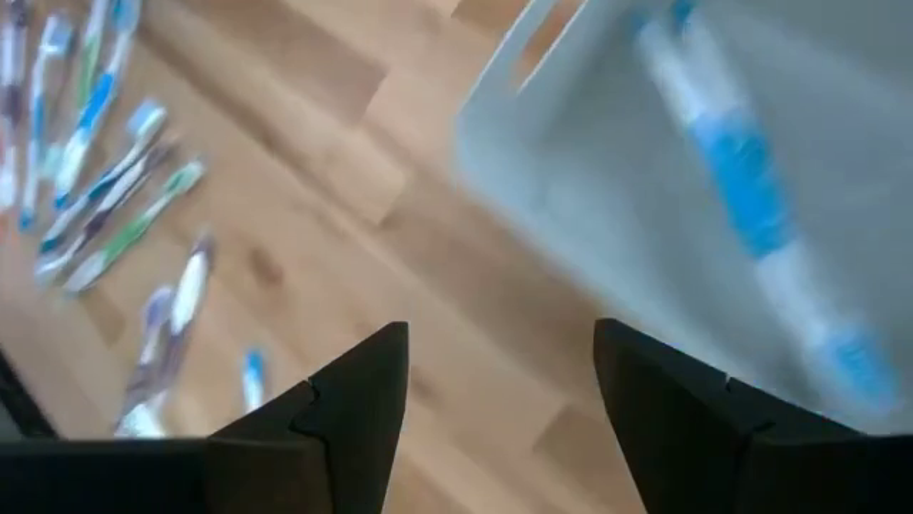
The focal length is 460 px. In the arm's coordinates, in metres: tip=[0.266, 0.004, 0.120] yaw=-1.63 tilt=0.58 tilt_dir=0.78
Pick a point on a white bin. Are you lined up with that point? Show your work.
White bin: at (581, 164)
Where the gripper would land: (601, 298)
Error right in the image ≈ -0.009 m
Error up in the image ≈ 0.066 m
Image right, in the arm's axes = (cos(yaw), sin(yaw)) = (cos(-1.63), sin(-1.63)) = (-0.059, -0.998)
Image up, in the arm's axes = (-sin(yaw), cos(yaw)) = (0.998, -0.059)
Move = error right × image right + error up × image up = -0.009 × (-0.059, -0.998) + 0.066 × (0.998, -0.059) = (0.066, 0.005) m
New position = tip + move = (0.266, 0.004) + (0.066, 0.005) = (0.332, 0.009) m
Distance to move = √(0.066² + 0.005²) = 0.066 m
Lined up (within 0.02 m)? 0.066 ≥ 0.02, so no
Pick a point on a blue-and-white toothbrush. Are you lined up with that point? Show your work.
Blue-and-white toothbrush: at (103, 90)
Where the gripper would land: (601, 298)
Error right in the image ≈ -0.381 m
Error up in the image ≈ 0.153 m
Image right, in the arm's axes = (cos(yaw), sin(yaw)) = (cos(-1.63), sin(-1.63)) = (-0.059, -0.998)
Image up, in the arm's axes = (-sin(yaw), cos(yaw)) = (0.998, -0.059)
Move = error right × image right + error up × image up = -0.381 × (-0.059, -0.998) + 0.153 × (0.998, -0.059) = (0.175, 0.371) m
New position = tip + move = (0.266, 0.004) + (0.175, 0.371) = (0.441, 0.375) m
Distance to move = √(0.175² + 0.371²) = 0.410 m
Lined up (within 0.02 m)? 0.410 ≥ 0.02, so no
